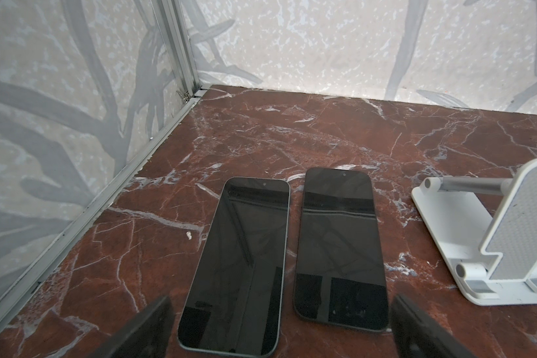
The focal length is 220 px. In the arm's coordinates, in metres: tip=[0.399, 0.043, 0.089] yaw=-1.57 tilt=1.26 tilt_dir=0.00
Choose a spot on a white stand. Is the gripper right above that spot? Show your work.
White stand: at (529, 217)
Where the gripper would land: (281, 352)
Gap right in the image ≈ 0.159 m
Gap up in the image ≈ 0.052 m
Image right, in the arm's axes = (cos(yaw), sin(yaw)) = (cos(-1.57), sin(-1.57)) = (0.001, -1.000)
Image up, in the arm's axes = (-sin(yaw), cos(yaw)) = (1.000, 0.001)
Move = gap right * image right + gap up * image up = 0.159 * (0.001, -1.000) + 0.052 * (1.000, 0.001) = (0.052, -0.159) m
New position = tip + move = (0.399, 0.043) + (0.052, -0.159) = (0.451, -0.116) m
Length of the move = sqrt(0.052^2 + (-0.159)^2) = 0.167 m
Lined up (within 0.02 m)? 0.167 >= 0.02, so no
